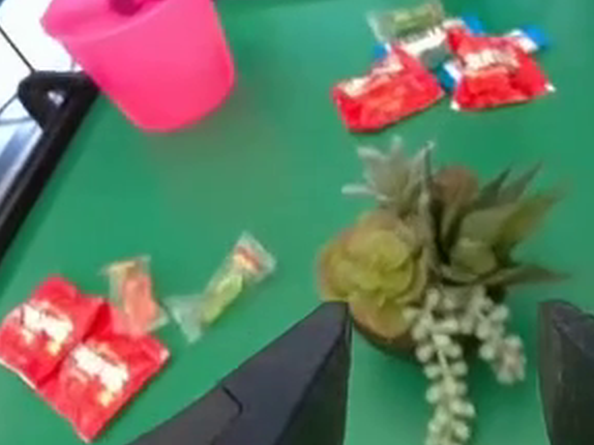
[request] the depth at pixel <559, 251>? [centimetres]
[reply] 41.3 centimetres, roughly.
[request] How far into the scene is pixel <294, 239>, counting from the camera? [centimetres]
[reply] It's roughly 49.4 centimetres from the lens.
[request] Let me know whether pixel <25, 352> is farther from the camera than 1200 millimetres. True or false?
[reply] False.
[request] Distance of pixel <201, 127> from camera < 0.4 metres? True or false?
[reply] False.
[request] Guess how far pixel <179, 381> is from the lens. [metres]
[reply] Its depth is about 0.448 metres.
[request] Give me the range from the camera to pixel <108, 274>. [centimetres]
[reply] Approximately 51.1 centimetres.
